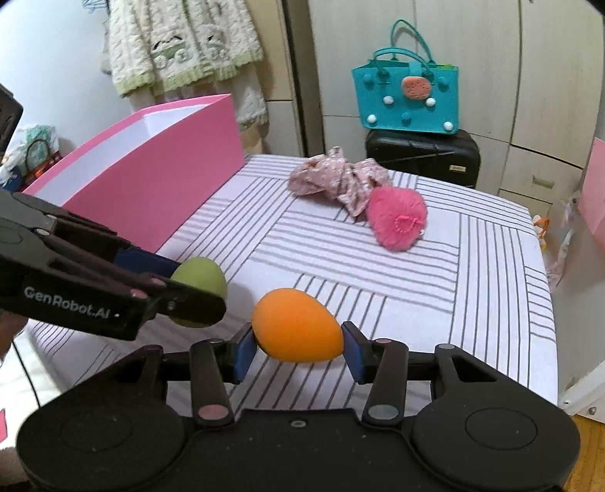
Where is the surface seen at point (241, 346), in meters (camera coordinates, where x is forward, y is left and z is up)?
(0.118, 0.027, -0.043)

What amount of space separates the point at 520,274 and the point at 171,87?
3.260ft

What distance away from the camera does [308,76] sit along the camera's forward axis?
0.99 m

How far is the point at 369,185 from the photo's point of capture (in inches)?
9.87

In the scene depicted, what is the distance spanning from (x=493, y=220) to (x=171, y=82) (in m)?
0.94

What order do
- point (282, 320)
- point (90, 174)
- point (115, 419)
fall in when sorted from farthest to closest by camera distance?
point (90, 174) > point (282, 320) > point (115, 419)

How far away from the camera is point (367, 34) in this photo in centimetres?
71.9

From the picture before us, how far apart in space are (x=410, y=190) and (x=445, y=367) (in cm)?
19.7

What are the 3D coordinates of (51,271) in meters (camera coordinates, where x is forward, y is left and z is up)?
(0.067, 0.082, -0.007)

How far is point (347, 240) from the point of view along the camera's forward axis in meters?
0.26

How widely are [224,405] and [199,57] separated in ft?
3.41

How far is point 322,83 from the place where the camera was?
2.932 feet

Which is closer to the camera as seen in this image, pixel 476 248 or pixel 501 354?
pixel 501 354

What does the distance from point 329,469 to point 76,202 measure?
0.25m

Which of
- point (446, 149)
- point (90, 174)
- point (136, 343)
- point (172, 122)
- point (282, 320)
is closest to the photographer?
point (282, 320)

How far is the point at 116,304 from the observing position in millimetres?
86

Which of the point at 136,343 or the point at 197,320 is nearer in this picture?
the point at 197,320

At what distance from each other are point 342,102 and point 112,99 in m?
1.12

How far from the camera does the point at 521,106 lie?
644mm

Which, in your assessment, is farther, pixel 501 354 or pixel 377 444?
pixel 501 354

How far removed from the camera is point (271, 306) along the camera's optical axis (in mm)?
145

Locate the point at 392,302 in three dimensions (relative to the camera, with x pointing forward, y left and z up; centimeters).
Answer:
(20.2, -6.6, -4.1)

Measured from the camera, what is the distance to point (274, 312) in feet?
0.47
